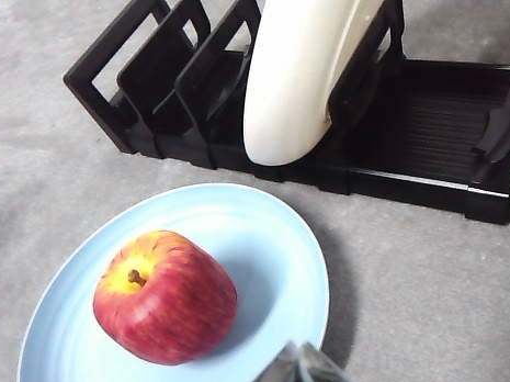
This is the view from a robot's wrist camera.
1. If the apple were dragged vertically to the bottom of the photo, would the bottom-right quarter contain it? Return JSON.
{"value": "no"}
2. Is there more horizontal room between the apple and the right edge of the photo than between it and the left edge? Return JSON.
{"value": "yes"}
